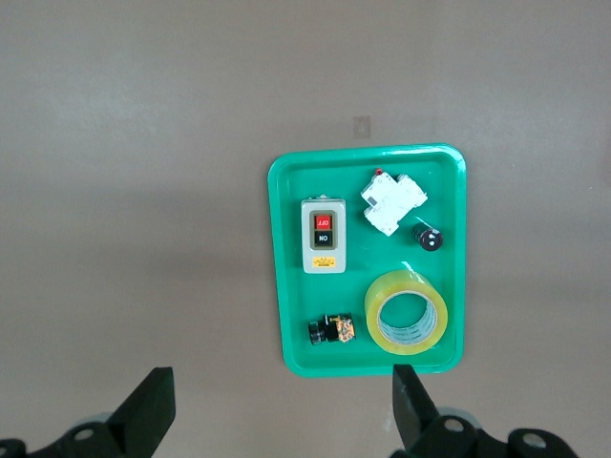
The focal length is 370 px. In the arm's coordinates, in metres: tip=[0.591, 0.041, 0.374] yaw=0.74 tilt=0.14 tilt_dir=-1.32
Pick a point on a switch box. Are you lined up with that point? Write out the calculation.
Switch box: at (323, 214)
Going straight down, the gripper lands at: (317, 227)
Gap right in the image ≈ 0.008 m
Gap up in the image ≈ 0.018 m
Image right, in the arm's axes = (cos(yaw), sin(yaw)) = (cos(0.74), sin(0.74)) = (0.738, 0.674)
Image up, in the arm's axes = (-sin(yaw), cos(yaw)) = (-0.674, 0.738)
Move = gap right × image right + gap up × image up = 0.008 × (0.738, 0.674) + 0.018 × (-0.674, 0.738) = (-0.006, 0.019) m
New position = tip + move = (0.591, 0.041) + (-0.006, 0.019) = (0.585, 0.060) m
Distance to move = √((-0.006)² + 0.019²) = 0.01992 m
Lined up (within 0.02 m)? 0.01992 < 0.02, so yes
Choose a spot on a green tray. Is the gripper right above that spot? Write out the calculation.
Green tray: at (338, 174)
Going straight down, the gripper lands at: (317, 227)
Gap right in the image ≈ 0.028 m
Gap up in the image ≈ 0.066 m
Image right, in the arm's axes = (cos(yaw), sin(yaw)) = (cos(0.74), sin(0.74)) = (0.738, 0.674)
Image up, in the arm's axes = (-sin(yaw), cos(yaw)) = (-0.674, 0.738)
Move = gap right × image right + gap up × image up = 0.028 × (0.738, 0.674) + 0.066 × (-0.674, 0.738) = (-0.024, 0.068) m
New position = tip + move = (0.591, 0.041) + (-0.024, 0.068) = (0.567, 0.109) m
Distance to move = √((-0.024)² + 0.068²) = 0.072 m
Lined up (within 0.02 m)? 0.072 ≥ 0.02, so no
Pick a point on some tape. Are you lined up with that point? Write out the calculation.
Tape: at (414, 339)
Going straight down, the gripper lands at: (317, 227)
Gap right in the image ≈ 0.136 m
Gap up in the image ≈ -0.166 m
Image right, in the arm's axes = (cos(yaw), sin(yaw)) = (cos(0.74), sin(0.74)) = (0.738, 0.674)
Image up, in the arm's axes = (-sin(yaw), cos(yaw)) = (-0.674, 0.738)
Move = gap right × image right + gap up × image up = 0.136 × (0.738, 0.674) + (-0.166) × (-0.674, 0.738) = (0.212, -0.031) m
New position = tip + move = (0.591, 0.041) + (0.212, -0.031) = (0.803, 0.010) m
Distance to move = √(0.212² + (-0.031)²) = 0.214 m
Lined up (within 0.02 m)? 0.214 ≥ 0.02, so no
